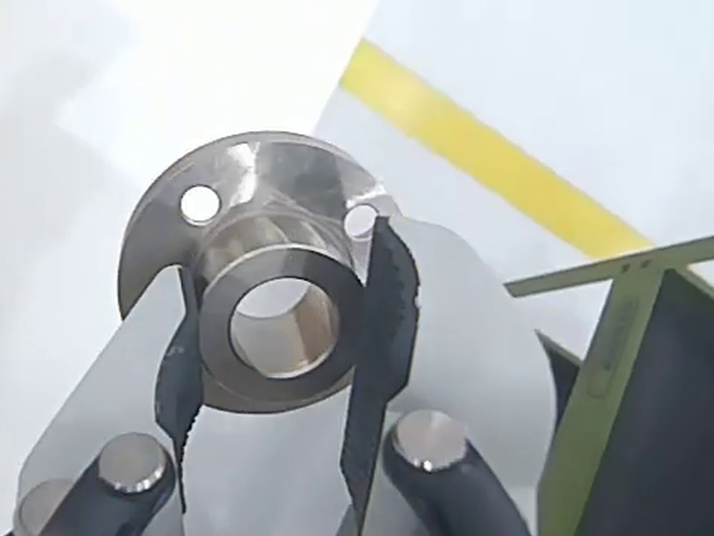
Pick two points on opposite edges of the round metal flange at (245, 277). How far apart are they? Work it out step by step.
True span ~ 5.0 cm
Edges: (210, 403), (286, 133)
Apparent span = sqrt((286 - 210)**2 + (403 - 133)**2) = 280 px
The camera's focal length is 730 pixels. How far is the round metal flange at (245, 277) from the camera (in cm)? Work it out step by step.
Depth = focal length * true span / apparent span = 730 * 5.0 / 280 = 13.0 cm
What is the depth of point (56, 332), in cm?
35.8
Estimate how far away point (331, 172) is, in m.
0.131
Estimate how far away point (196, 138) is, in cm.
38.6
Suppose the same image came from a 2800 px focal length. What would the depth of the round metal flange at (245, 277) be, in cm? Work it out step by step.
Depth = focal length * true span / apparent span = 2800 * 5.0 / 280 = 50.0 cm
